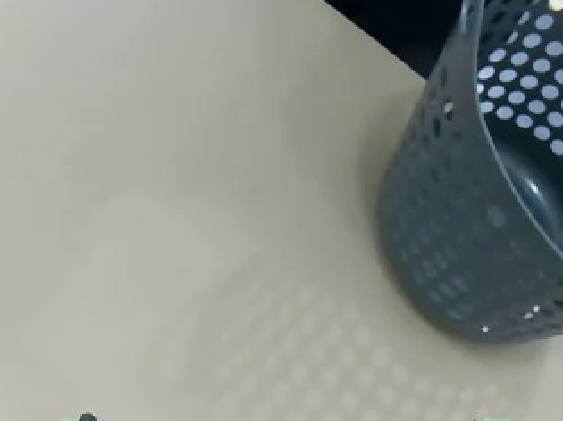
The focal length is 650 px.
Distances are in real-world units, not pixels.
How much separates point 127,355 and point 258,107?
0.749 ft

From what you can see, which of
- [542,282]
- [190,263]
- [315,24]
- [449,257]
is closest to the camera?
[542,282]

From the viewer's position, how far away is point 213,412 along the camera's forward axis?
42.3 centimetres

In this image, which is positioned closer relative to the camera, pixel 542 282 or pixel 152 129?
pixel 542 282

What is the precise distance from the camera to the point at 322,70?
565 mm

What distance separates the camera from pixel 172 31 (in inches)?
21.46

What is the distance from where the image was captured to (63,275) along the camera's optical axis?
43.7 cm

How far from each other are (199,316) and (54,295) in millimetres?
103

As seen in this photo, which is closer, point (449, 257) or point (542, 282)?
point (542, 282)

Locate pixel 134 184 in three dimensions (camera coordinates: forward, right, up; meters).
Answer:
(0.478, -0.110, 0.020)

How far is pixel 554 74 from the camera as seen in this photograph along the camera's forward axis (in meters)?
0.485

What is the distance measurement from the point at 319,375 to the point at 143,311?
132 mm

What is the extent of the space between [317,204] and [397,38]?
0.233 meters

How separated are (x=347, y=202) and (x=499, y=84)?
0.160m

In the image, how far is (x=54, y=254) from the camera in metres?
0.442

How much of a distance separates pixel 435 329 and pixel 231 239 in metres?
0.171

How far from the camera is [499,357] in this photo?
0.490 metres

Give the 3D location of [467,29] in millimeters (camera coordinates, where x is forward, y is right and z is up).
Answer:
(332, 100, 99)

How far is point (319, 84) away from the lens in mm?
556

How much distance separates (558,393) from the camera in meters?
0.489

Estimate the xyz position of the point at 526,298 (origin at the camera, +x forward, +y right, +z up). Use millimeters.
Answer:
(366, 146, -52)

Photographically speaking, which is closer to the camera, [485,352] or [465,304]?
[465,304]

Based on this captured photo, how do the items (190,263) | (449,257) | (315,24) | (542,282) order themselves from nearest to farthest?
(542,282) → (449,257) → (190,263) → (315,24)
